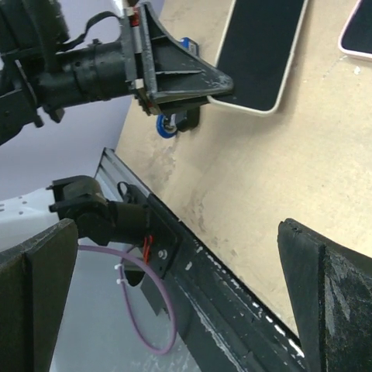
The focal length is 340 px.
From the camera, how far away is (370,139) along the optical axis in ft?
0.894

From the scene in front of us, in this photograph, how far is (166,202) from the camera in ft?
1.682

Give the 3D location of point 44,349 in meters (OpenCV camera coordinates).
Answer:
(-0.047, 0.055, 0.110)

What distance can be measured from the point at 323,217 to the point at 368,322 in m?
0.230

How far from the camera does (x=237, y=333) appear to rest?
345 mm

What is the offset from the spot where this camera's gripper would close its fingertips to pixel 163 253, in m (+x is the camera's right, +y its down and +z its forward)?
(-0.028, 0.077, 0.317)

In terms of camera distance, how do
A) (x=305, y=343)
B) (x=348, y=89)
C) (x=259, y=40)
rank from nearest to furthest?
1. (x=305, y=343)
2. (x=348, y=89)
3. (x=259, y=40)

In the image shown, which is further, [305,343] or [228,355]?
[228,355]

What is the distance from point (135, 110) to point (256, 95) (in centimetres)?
35.8

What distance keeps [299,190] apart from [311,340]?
224 millimetres

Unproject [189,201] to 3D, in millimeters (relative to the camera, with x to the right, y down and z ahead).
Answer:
(5, 21, 466)

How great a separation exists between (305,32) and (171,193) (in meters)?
0.274

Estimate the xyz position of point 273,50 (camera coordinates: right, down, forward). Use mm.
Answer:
(94, -146, 366)

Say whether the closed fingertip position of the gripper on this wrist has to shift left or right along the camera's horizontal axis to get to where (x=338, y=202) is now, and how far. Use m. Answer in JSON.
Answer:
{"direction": "right", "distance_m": 0.132}

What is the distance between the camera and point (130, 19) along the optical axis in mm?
332

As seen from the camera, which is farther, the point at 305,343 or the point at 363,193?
the point at 363,193

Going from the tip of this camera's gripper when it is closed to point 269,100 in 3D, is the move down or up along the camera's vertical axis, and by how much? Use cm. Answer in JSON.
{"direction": "up", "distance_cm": 10.7}

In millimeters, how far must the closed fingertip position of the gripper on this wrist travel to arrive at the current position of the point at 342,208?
188

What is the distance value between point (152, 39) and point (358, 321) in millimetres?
321

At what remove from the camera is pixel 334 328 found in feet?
0.310

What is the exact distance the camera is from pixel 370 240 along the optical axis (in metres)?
0.258

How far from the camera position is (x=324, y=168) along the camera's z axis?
0.302 m

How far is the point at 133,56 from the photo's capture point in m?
0.325

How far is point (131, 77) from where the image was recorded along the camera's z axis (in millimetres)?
323

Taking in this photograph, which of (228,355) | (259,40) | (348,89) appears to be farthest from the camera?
(259,40)

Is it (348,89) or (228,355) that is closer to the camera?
(348,89)

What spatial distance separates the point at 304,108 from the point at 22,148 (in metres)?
0.570
